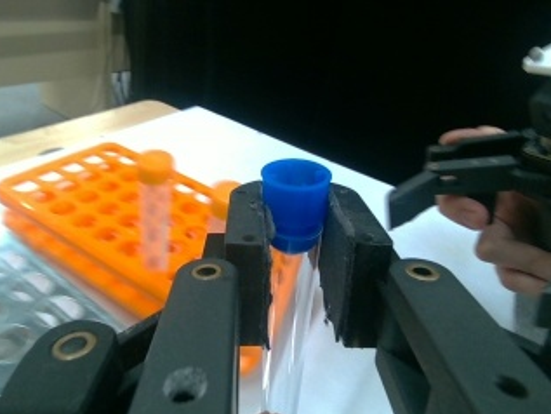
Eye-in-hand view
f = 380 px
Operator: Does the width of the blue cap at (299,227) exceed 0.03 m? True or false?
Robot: False.
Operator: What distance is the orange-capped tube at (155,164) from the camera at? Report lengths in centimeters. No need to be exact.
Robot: Depth: 20 cm.
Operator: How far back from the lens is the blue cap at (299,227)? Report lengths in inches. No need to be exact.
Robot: Close to 4 in.
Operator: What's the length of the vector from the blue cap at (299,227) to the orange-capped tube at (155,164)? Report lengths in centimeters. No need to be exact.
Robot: Around 12 cm, point to point.
